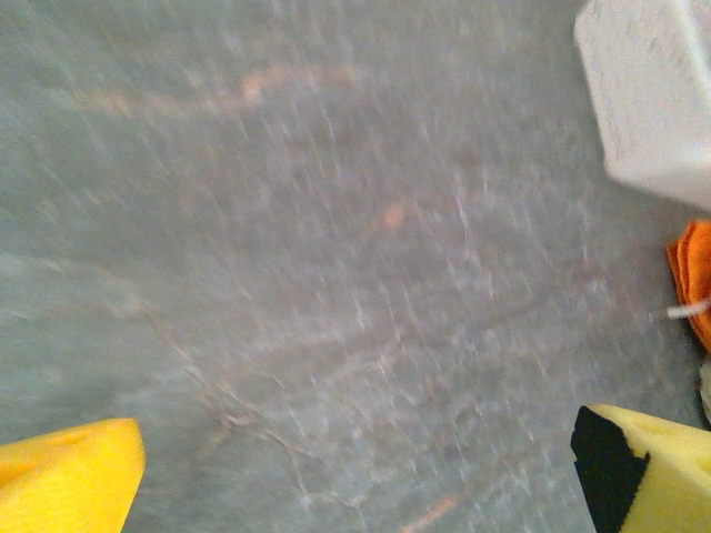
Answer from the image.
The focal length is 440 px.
Compare the depth of the white drawstring seen at (681, 313) and point (122, 498); which is closer to the camera?
(1) the white drawstring seen at (681, 313)
(2) point (122, 498)
2

What's the distance between the white drawstring seen at (681, 313) and point (244, 426)?
(1) 42cm
(2) 26cm
(3) 67cm
1

please estimate depth for point (90, 249)
(1) 6cm
(2) 19cm
(3) 33cm
(4) 11cm
2

